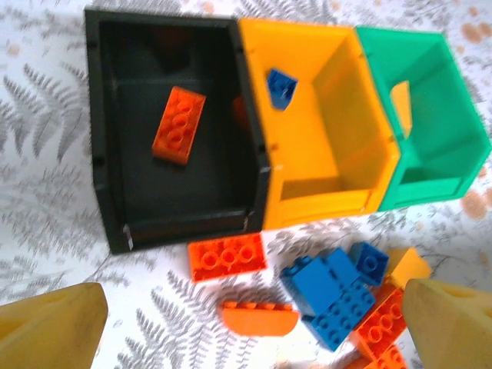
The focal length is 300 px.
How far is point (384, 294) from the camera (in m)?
0.28
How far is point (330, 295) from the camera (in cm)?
25.4
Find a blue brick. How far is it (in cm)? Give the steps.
Pixel: (306, 280)
Opposite edges: (293, 297), (328, 272)
Size in pixels = sqrt((328 - 293)^2 + (297 - 272)^2) = 43 px
Real size: about 3.8 cm
Distance = focal length * real size / size in pixels = 300 * 3.8 / 43 = 26.5 cm
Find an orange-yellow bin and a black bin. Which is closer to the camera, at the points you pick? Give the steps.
Orange-yellow bin: at (334, 153), depth: about 33.1 cm
Black bin: at (156, 203), depth: about 26.6 cm
Comparison: 26.6 < 33.1
Answer: black bin
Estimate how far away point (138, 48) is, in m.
0.25
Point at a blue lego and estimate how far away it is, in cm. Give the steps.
Pixel: (370, 260)
Opposite edges: (359, 275), (377, 249)
Size in pixels = sqrt((377 - 359)^2 + (275 - 249)^2) = 32 px
Real size: about 3.1 cm
Distance = focal length * real size / size in pixels = 300 * 3.1 / 32 = 29.1 cm
